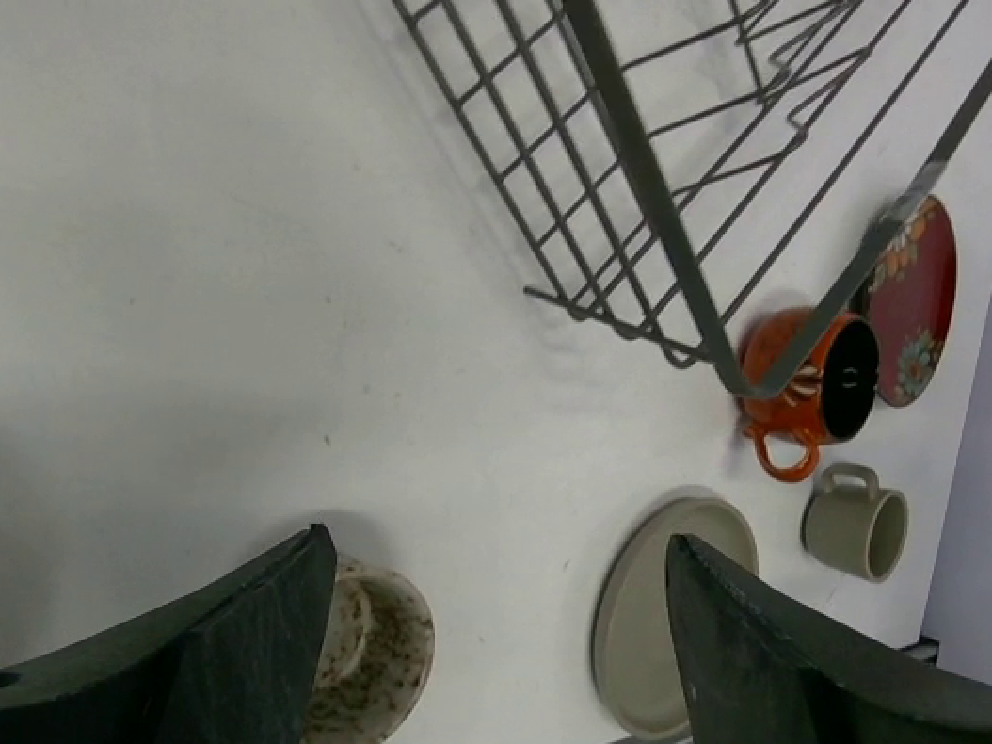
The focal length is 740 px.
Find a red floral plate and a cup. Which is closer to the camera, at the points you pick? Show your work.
Red floral plate: pixel (908, 302), depth ≈ 57.7 cm
Cup: pixel (853, 532), depth ≈ 50.3 cm
Compare the depths: 50.3 < 57.7
Closer to the camera: cup
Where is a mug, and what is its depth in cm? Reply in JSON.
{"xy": [823, 405], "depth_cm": 43.2}
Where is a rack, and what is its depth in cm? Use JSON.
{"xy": [624, 149], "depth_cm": 19.9}
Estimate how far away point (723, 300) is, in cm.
42.5
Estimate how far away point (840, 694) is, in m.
0.07
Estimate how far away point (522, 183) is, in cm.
31.2
